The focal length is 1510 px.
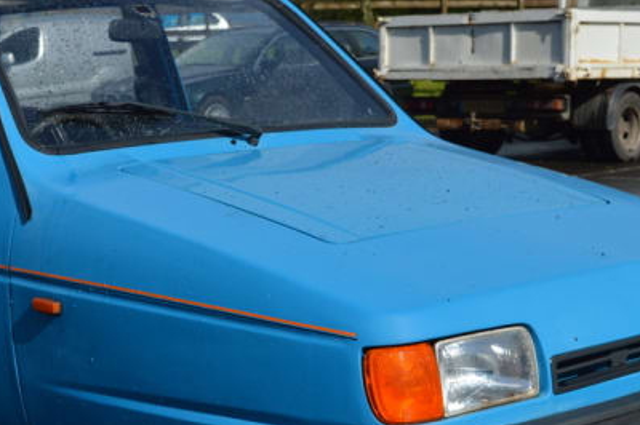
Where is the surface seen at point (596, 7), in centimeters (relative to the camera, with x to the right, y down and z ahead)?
(344, -257, 1941)

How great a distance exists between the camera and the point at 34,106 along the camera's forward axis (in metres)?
4.28

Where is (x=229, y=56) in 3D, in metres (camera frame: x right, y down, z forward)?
(-0.29, -0.50, 4.89)

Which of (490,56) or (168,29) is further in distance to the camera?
(490,56)

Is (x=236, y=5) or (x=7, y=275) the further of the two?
(x=236, y=5)

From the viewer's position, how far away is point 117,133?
433 centimetres

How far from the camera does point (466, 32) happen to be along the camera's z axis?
17.4m

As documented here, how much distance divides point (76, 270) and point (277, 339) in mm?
685

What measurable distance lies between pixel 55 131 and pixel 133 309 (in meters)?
0.81

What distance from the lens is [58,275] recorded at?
3.82 metres

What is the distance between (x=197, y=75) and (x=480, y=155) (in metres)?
0.94

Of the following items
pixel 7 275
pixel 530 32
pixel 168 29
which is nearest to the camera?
pixel 7 275

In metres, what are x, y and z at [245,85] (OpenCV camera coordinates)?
(-0.24, -0.40, 4.83)

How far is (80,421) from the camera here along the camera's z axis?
3.79m

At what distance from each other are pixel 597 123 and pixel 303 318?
47.6 ft

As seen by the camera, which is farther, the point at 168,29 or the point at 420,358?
the point at 168,29

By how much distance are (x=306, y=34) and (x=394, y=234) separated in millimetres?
1727

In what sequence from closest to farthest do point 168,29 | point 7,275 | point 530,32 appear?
point 7,275, point 168,29, point 530,32

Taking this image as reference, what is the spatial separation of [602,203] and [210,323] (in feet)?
4.20

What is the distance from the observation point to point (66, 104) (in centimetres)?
435

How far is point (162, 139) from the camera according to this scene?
4352 mm

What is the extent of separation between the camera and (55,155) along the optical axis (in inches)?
162

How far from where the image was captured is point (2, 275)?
3.99 metres
